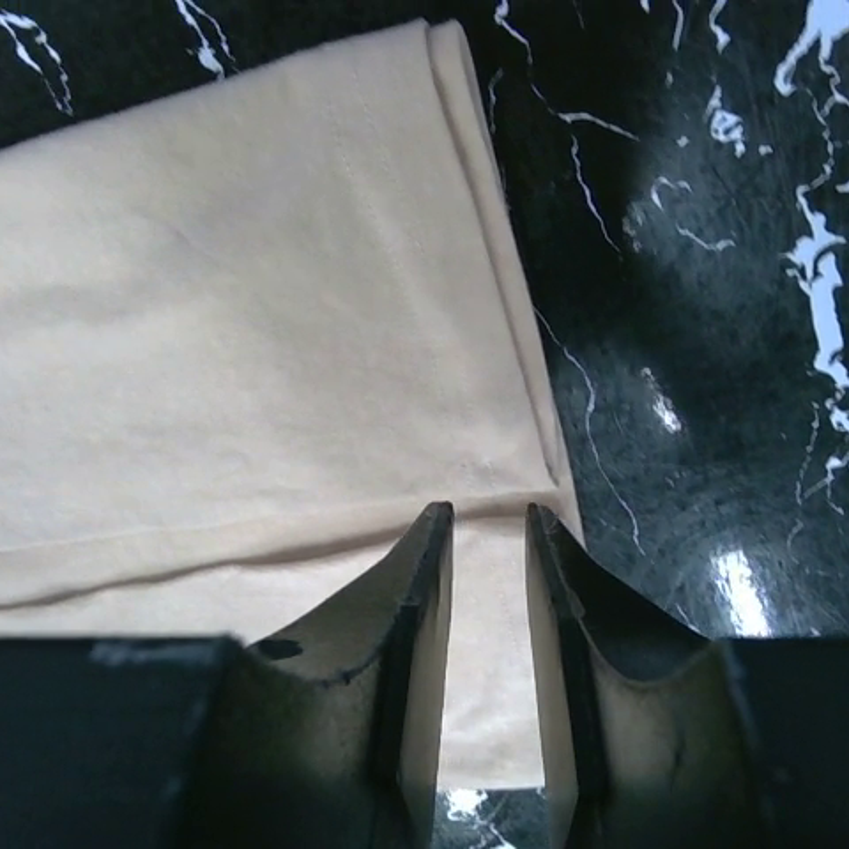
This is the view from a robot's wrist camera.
**Robot, how far are your fingertips from the cloth at [230, 331]?**
It measures 8.2 centimeters.

